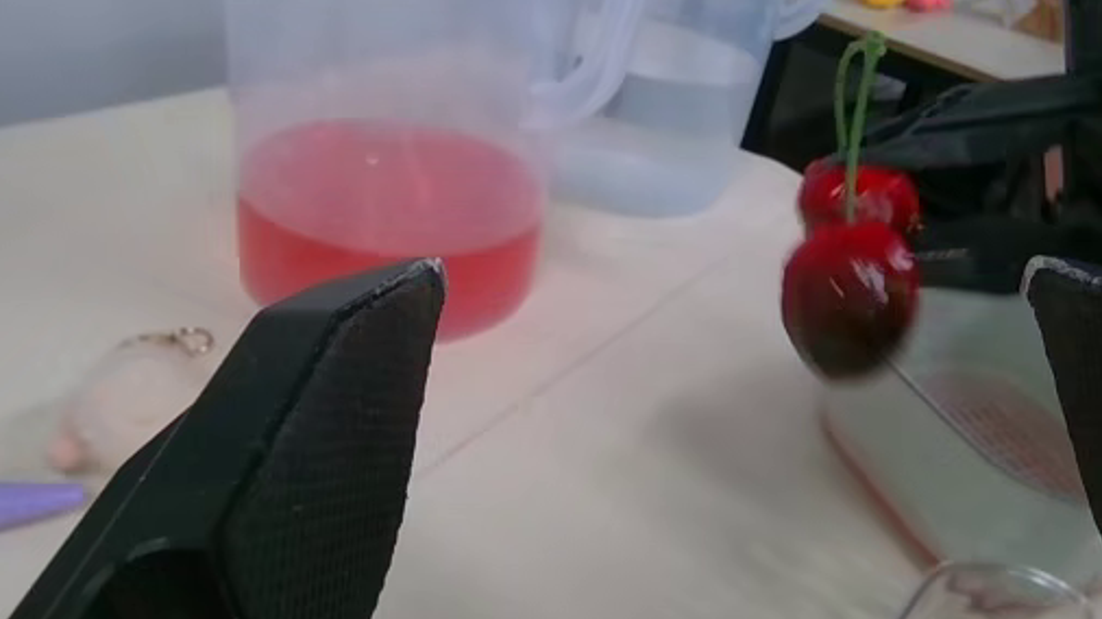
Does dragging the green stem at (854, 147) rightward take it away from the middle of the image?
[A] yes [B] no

A

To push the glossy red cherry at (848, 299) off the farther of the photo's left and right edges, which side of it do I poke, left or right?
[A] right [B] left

A

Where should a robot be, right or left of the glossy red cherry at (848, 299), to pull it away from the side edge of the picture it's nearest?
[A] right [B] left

B

